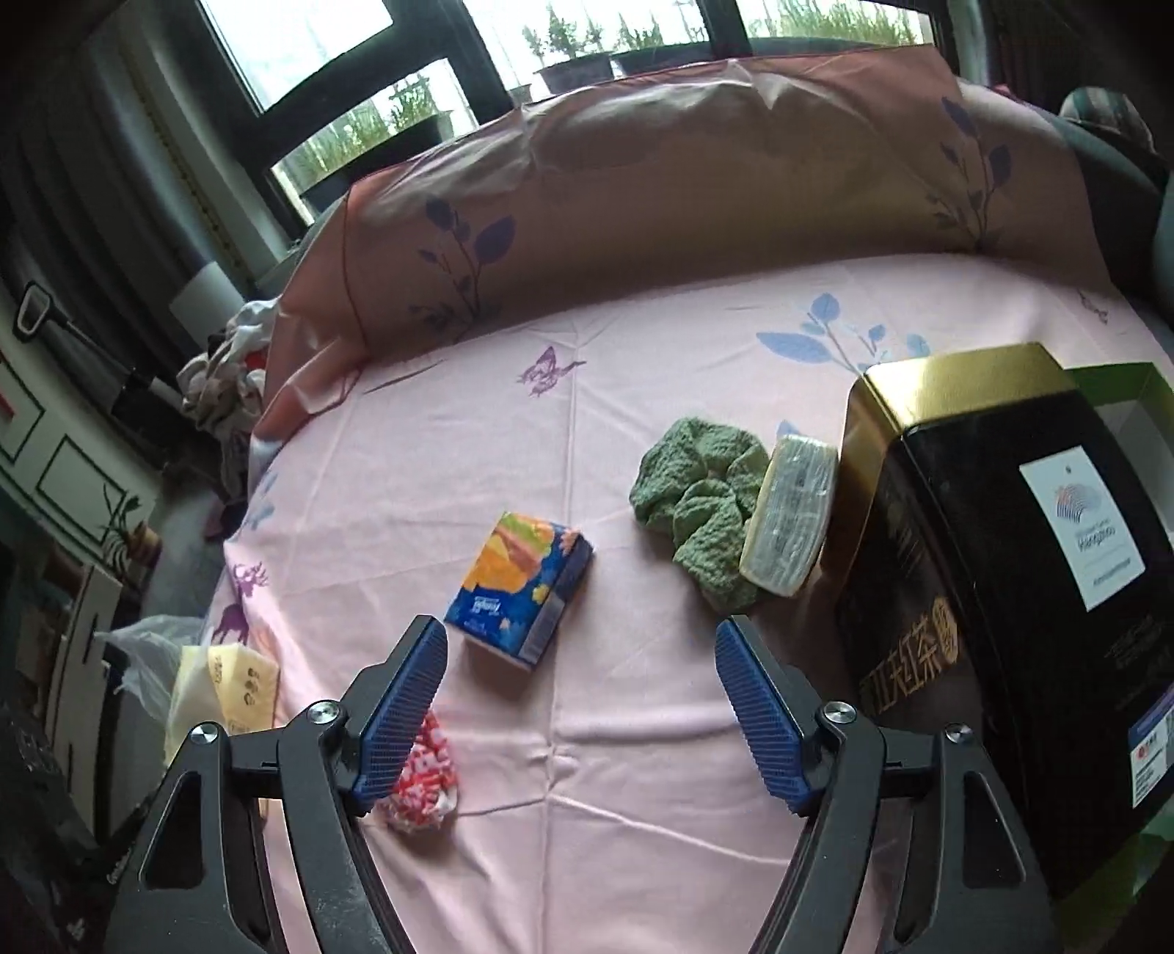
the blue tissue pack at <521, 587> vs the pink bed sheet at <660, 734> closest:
pink bed sheet
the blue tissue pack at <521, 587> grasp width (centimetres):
5.4
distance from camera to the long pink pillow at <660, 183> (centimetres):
35.7
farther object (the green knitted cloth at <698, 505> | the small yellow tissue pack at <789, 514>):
green knitted cloth
